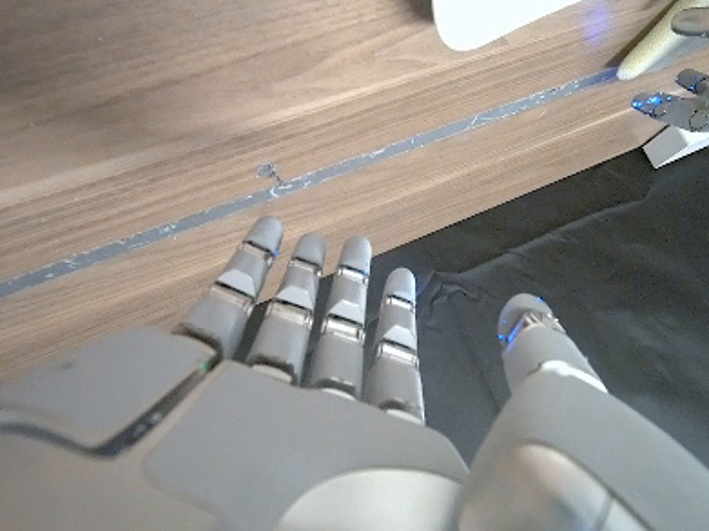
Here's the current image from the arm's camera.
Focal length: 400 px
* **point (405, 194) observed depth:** 43.3 cm
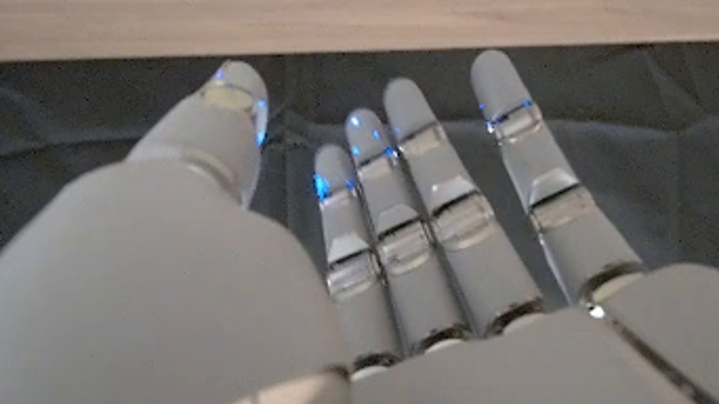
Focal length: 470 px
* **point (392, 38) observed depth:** 46.6 cm
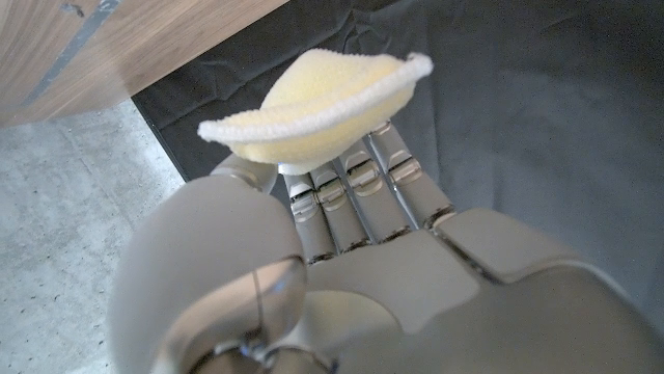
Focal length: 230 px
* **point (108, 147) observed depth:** 72.3 cm
